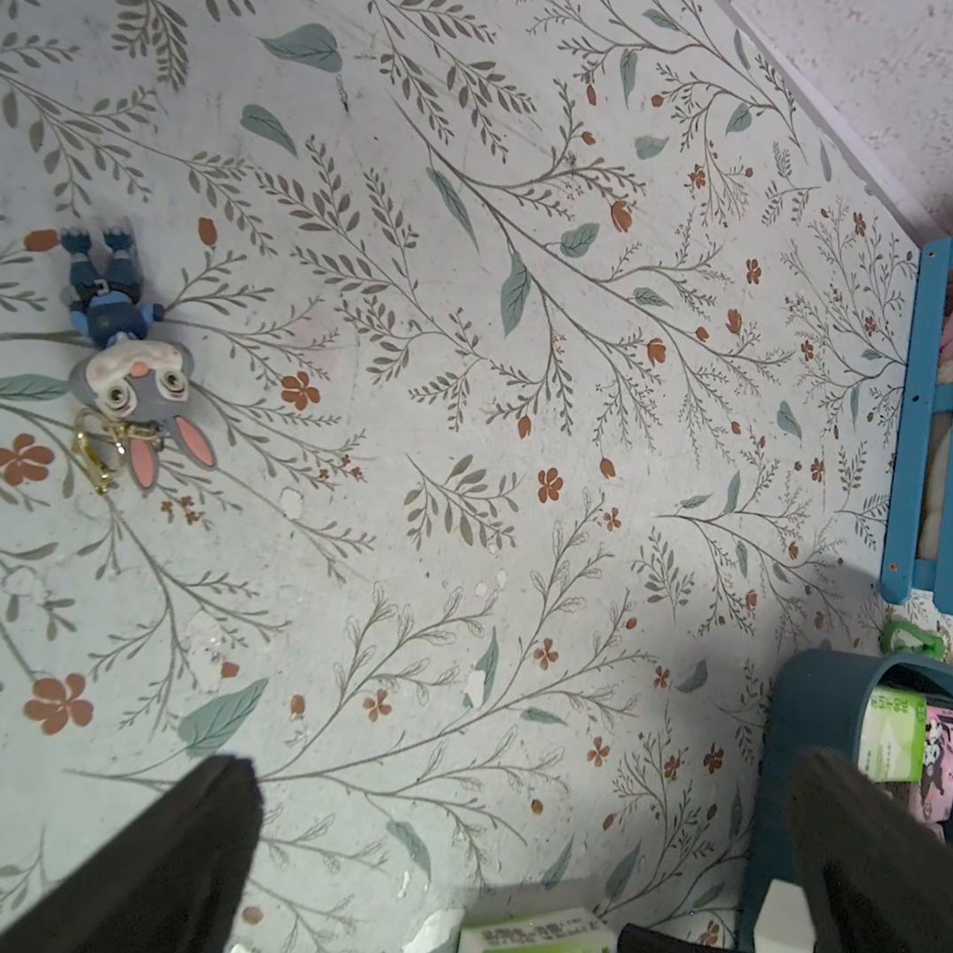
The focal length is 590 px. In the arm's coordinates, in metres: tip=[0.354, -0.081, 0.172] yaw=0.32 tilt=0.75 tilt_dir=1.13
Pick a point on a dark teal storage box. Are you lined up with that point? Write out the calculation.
Dark teal storage box: pixel (823, 684)
Spot straight below the gripper: (307, 602)
Offset right in the picture ≈ 0.295 m
Offset up in the picture ≈ -0.072 m
Picture right, in the arm's axes = (cos(yaw), sin(yaw)) = (cos(0.32), sin(0.32)) = (0.949, 0.315)
Picture up, in the arm's axes = (-sin(yaw), cos(yaw)) = (-0.315, 0.949)
Move = offset right × picture right + offset up × picture up = 0.295 × (0.949, 0.315) + (-0.072) × (-0.315, 0.949) = (0.303, 0.025) m
Target = tip + move = (0.354, -0.081) + (0.303, 0.025) = (0.657, -0.056) m
Length of the move = √(0.303² + 0.025²) = 0.304 m
Lined up (within 0.02 m)? 0.304 ≥ 0.02, so no
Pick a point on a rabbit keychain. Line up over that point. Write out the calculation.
Rabbit keychain: pixel (130, 386)
Spot straight below the gripper: (307, 602)
Offset right in the picture ≈ -0.061 m
Offset up in the picture ≈ 0.075 m
Picture right, in the arm's axes = (cos(yaw), sin(yaw)) = (cos(0.32), sin(0.32)) = (0.949, 0.315)
Picture up, in the arm's axes = (-sin(yaw), cos(yaw)) = (-0.315, 0.949)
Move = offset right × picture right + offset up × picture up = -0.061 × (0.949, 0.315) + 0.075 × (-0.315, 0.949) = (-0.082, 0.052) m
Target = tip + move = (0.354, -0.081) + (-0.082, 0.052) = (0.272, -0.029) m
Length of the move = √((-0.082)² + 0.052²) = 0.097 m
Lined up to begin with (within 0.02 m)? 0.097 ≥ 0.02, so no
